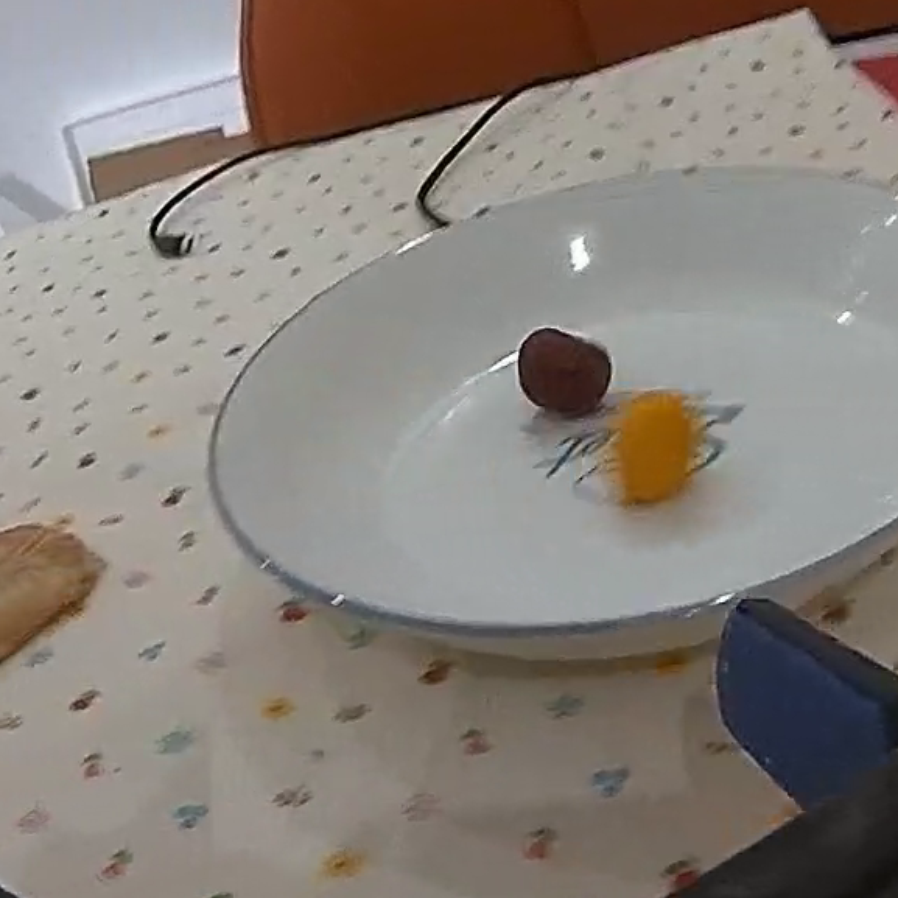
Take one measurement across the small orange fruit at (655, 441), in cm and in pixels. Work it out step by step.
Physical size ≈ 2.6 cm
Opposite edges: (655, 392), (655, 501)
Size in pixels = 501 − 392 = 109 px
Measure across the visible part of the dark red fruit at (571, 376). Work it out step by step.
Physical size ≈ 2.6 cm
Opposite edges: (518, 357), (607, 390)
Size in pixels = √((607 − 518)² + (390 − 357)²) = 95 px
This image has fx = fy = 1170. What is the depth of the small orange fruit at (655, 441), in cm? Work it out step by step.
Distance from the camera = focal length × physical size ÷ size in pixels = 1170 × 2.6 ÷ 109 = 27.9 cm
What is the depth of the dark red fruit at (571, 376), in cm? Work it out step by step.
Distance from the camera = focal length × physical size ÷ size in pixels = 1170 × 2.6 ÷ 95 = 32.0 cm
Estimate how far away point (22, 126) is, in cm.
189.4
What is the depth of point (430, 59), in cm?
70.6
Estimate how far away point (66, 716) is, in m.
0.269
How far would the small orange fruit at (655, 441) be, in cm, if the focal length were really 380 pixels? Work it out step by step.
Distance from the camera = focal length × physical size ÷ size in pixels = 380 × 2.6 ÷ 109 = 9.1 cm
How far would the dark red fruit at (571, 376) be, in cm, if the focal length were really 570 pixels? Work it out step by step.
Distance from the camera = focal length × physical size ÷ size in pixels = 570 × 2.6 ÷ 95 = 15.6 cm
